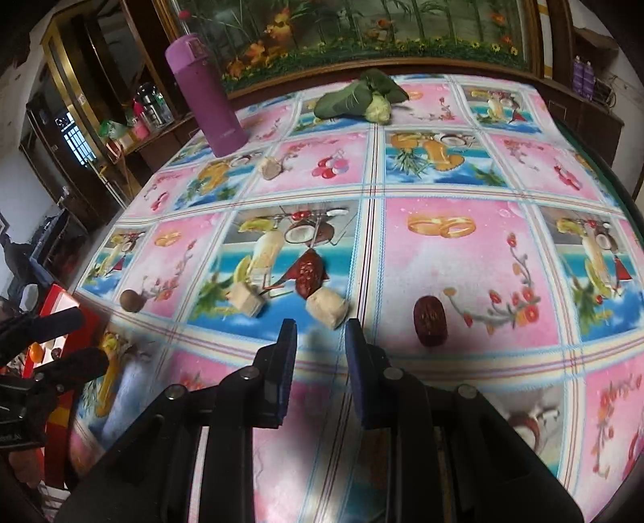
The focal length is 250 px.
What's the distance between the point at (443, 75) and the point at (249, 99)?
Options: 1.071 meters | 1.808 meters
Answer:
1.071 meters
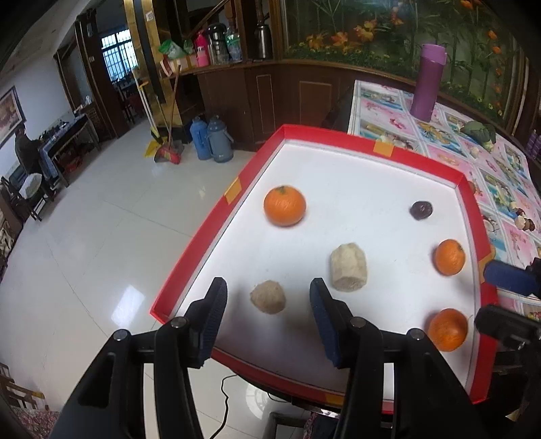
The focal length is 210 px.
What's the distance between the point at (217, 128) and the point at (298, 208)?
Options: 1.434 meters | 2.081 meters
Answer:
1.434 meters
